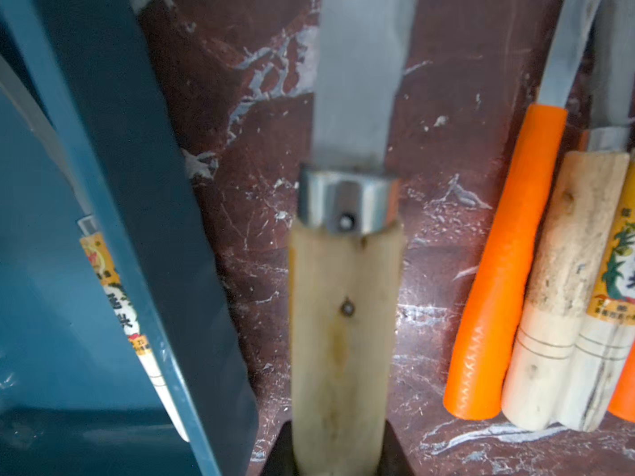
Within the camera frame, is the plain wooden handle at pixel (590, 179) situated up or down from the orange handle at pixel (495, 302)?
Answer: Up.
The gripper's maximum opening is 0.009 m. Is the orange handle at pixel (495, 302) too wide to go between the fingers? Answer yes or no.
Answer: Yes.
